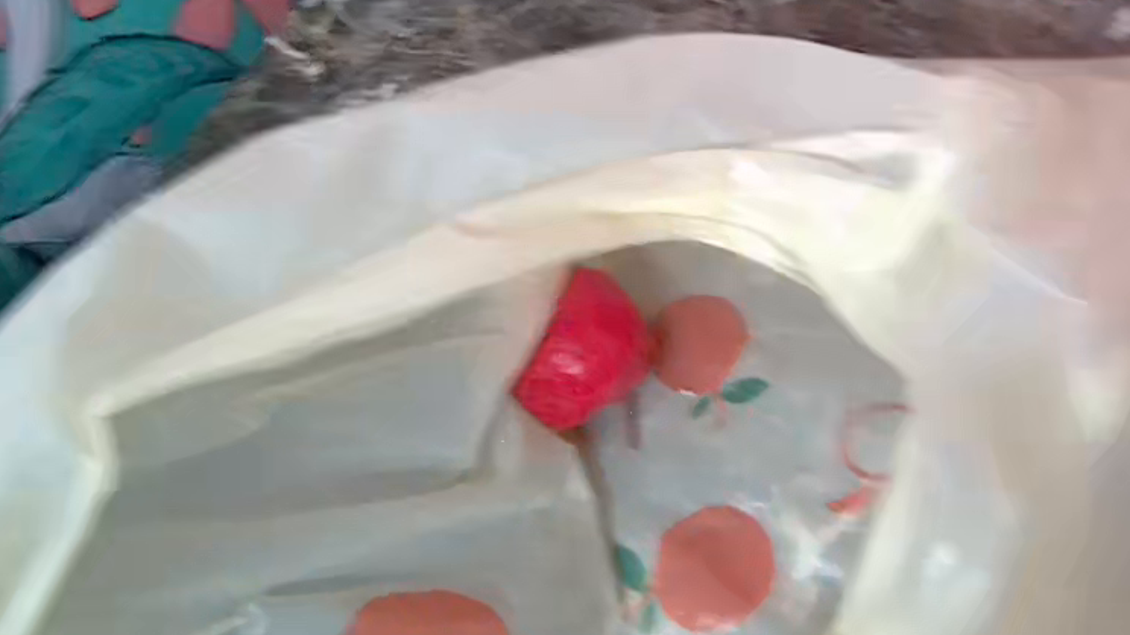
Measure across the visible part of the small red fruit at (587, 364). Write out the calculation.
Real span ≈ 5.7 cm
Edges: (555, 429), (625, 291)
Span in the image = √((625 - 555)² + (429 - 291)²) = 155 px
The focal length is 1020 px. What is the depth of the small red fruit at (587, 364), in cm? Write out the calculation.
Depth = focal length × real span / span in the image = 1020 × 5.7 / 155 = 37.5 cm
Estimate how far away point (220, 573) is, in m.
0.299
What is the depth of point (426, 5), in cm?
60.7
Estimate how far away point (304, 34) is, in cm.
63.8
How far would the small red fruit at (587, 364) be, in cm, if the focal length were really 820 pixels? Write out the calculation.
Depth = focal length × real span / span in the image = 820 × 5.7 / 155 = 30.2 cm
